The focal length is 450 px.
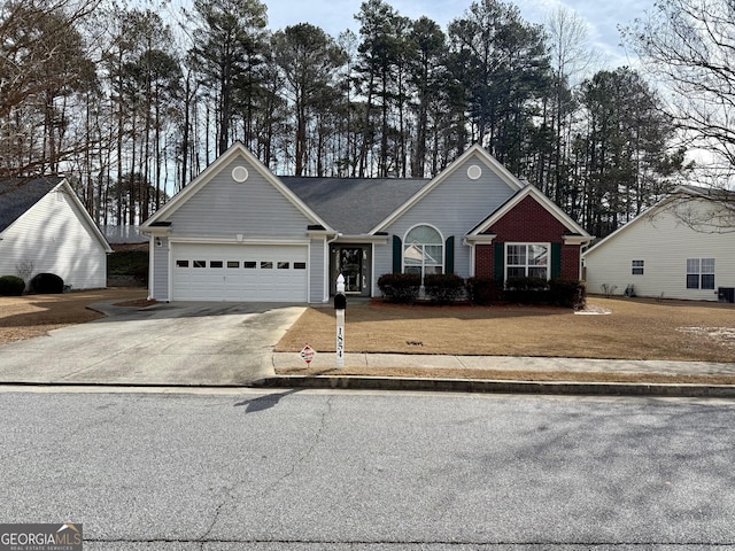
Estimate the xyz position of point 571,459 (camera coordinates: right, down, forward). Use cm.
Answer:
(184, 166, 403)

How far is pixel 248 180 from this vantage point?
55.7 ft

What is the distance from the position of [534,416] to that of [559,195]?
39.9m

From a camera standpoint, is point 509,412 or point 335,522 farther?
point 509,412

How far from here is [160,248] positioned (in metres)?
16.7

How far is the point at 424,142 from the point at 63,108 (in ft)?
93.8

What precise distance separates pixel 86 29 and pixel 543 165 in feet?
125

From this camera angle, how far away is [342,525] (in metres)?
2.91

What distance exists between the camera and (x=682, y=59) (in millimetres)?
12430

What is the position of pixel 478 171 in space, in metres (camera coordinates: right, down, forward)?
(4.72, -4.42, 19.02)

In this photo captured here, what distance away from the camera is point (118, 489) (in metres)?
3.32

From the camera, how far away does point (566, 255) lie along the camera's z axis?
17812 millimetres

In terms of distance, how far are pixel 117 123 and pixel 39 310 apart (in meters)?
7.50

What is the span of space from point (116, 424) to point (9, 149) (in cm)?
893

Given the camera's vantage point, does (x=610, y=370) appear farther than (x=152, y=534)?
Yes

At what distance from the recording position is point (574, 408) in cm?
570

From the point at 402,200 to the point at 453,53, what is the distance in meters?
20.5

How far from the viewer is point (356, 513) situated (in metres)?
3.04

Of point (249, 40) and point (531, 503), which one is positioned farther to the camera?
point (249, 40)

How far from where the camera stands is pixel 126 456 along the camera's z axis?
3908 millimetres

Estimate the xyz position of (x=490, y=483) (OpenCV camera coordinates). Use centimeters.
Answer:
(97, 164, 352)

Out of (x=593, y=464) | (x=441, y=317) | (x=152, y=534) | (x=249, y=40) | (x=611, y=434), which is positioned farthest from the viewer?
(x=249, y=40)

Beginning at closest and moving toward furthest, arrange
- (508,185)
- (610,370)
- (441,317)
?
(610,370) → (441,317) → (508,185)
